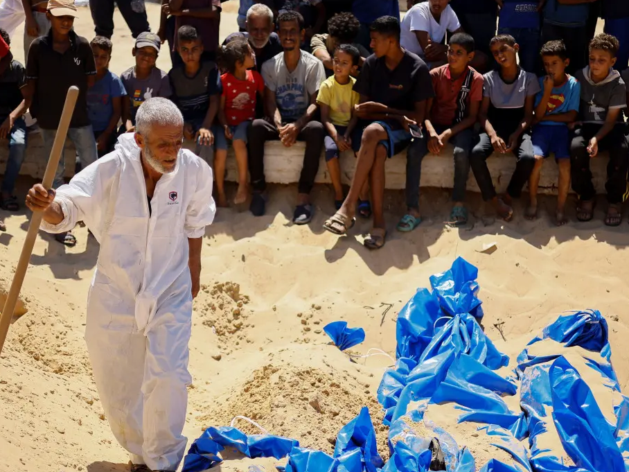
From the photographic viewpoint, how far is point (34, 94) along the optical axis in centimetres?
706

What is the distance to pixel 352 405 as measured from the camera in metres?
5.03

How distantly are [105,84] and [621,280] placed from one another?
14.1 feet

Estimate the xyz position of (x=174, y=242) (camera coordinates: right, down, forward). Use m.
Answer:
(-0.67, 0.03, 4.34)

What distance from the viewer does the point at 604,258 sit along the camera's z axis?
665 cm

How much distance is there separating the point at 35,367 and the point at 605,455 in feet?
10.8

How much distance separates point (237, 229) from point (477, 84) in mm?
2201

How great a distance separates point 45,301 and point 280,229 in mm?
1948

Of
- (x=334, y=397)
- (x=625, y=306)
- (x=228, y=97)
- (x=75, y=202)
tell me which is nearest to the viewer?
(x=75, y=202)

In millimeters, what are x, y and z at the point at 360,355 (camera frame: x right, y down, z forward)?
(304, 791, 5959)

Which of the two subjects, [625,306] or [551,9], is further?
[551,9]

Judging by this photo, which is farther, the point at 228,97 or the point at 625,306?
the point at 228,97

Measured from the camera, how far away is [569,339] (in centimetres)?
575

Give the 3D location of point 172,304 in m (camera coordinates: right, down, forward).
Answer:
(-0.68, 0.33, 4.32)

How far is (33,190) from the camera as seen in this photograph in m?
3.89

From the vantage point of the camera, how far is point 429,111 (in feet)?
23.4

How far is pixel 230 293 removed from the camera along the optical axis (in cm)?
657

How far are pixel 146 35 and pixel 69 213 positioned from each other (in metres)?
3.81

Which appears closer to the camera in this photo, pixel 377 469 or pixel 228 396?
pixel 377 469

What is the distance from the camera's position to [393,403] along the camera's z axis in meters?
5.23

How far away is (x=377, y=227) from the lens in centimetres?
694

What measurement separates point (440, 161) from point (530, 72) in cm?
100

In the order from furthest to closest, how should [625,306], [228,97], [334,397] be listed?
[228,97] > [625,306] > [334,397]
